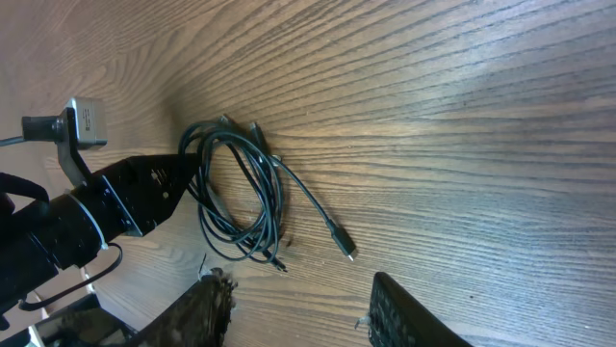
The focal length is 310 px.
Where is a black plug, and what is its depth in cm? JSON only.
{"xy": [341, 236], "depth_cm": 28.0}
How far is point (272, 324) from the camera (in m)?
0.394
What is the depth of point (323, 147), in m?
0.268
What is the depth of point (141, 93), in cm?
40.5
